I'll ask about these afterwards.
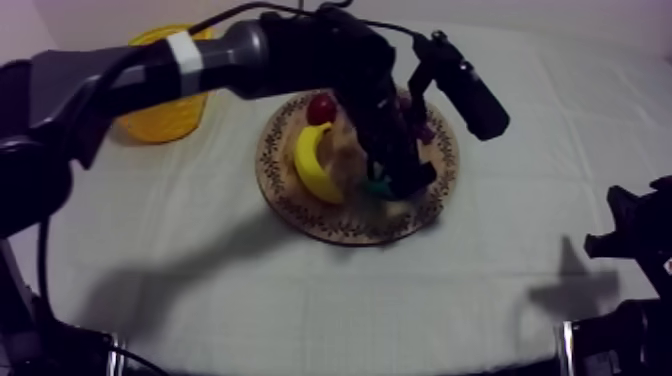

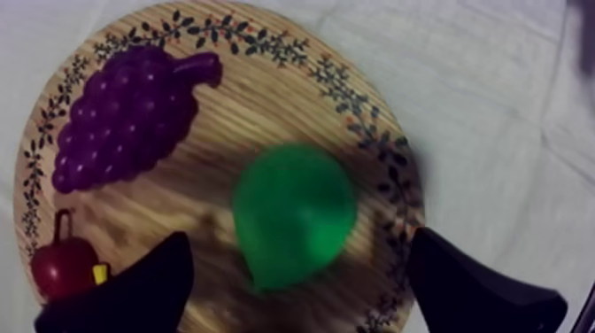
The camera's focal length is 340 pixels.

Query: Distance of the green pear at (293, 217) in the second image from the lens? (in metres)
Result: Approximately 0.158 m.
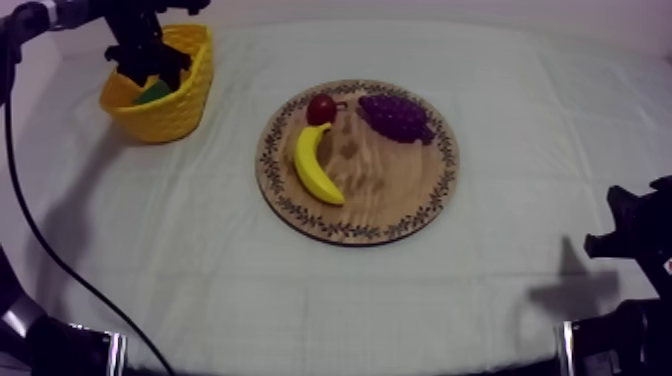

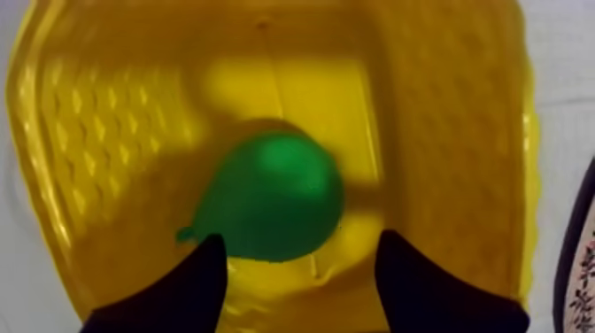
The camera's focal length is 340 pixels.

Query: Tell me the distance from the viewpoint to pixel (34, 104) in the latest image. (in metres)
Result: That's 0.124 m.
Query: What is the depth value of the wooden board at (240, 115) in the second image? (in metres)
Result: 0.218 m, roughly.
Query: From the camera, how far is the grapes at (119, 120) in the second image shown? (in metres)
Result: Estimated at 0.171 m.
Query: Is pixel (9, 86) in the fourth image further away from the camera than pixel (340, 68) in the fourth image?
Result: no
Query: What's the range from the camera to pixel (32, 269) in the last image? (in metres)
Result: Its depth is about 0.285 m.
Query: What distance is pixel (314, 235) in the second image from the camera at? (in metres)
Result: It's 0.161 m away.
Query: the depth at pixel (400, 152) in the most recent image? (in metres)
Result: Its depth is about 0.193 m.
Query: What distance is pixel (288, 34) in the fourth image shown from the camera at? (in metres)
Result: 0.193 m from the camera.
